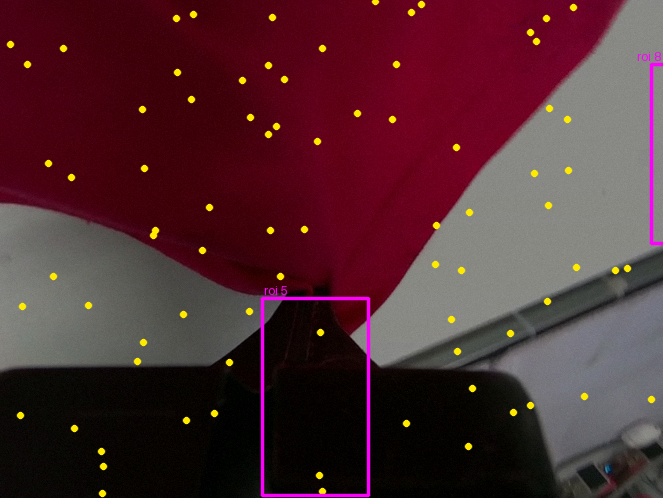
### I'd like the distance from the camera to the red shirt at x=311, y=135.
0.121 m, roughly.

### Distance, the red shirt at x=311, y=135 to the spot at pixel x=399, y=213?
About 0.046 m, straight-line.

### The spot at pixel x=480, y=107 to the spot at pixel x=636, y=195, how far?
0.118 m

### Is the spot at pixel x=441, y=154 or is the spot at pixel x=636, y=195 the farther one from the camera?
My answer is the spot at pixel x=636, y=195.

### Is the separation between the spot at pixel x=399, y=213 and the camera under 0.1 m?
No

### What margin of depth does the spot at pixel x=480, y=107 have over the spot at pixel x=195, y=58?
Around 0.033 m deeper.

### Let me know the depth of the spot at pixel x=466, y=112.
Roughly 0.132 m from the viewpoint.

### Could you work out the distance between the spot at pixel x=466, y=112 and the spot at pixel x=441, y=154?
About 0.015 m apart.

